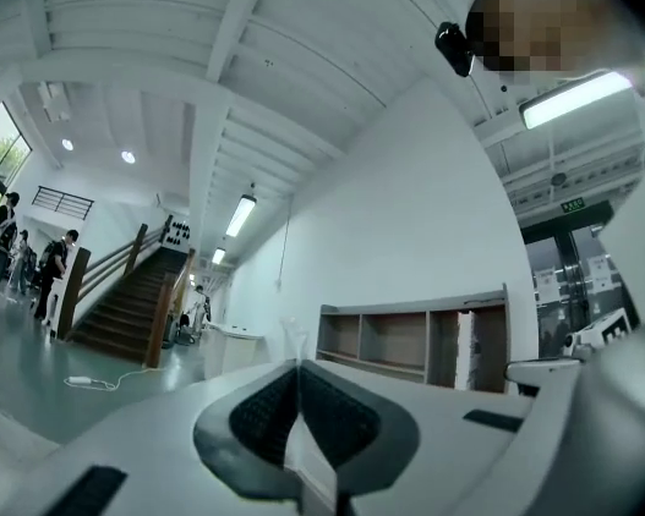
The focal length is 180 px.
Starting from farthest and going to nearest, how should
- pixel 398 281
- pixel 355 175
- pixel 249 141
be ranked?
1. pixel 249 141
2. pixel 355 175
3. pixel 398 281

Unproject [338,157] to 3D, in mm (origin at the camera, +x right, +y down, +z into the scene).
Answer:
(168, -953, 1639)

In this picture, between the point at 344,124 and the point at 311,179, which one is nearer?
the point at 344,124

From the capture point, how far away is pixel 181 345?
3.27m

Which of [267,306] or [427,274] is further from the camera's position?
[267,306]

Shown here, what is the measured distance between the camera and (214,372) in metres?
1.68

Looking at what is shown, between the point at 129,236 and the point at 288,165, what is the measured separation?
3837 mm

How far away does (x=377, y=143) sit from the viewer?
1.27 m

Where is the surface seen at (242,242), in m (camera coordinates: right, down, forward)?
(-1.787, -0.361, 3.902)

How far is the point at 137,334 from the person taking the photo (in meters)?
1.84

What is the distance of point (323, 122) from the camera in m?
1.46

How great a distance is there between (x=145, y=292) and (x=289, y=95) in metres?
4.15

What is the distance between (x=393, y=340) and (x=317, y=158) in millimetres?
1872

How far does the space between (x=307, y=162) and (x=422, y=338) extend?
6.456 ft

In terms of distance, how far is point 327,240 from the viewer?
1.48 metres

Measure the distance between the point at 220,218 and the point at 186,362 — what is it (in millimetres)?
2629

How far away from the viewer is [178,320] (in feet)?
10.45

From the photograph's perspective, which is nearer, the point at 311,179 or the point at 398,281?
the point at 398,281

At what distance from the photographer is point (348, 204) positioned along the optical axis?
138.0cm

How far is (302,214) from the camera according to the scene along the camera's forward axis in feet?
6.58

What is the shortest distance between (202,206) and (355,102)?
96.03 inches

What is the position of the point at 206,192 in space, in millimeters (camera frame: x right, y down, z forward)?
(-1566, -929, 2155)

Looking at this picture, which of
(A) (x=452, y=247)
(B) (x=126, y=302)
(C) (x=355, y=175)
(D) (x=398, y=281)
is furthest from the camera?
(B) (x=126, y=302)
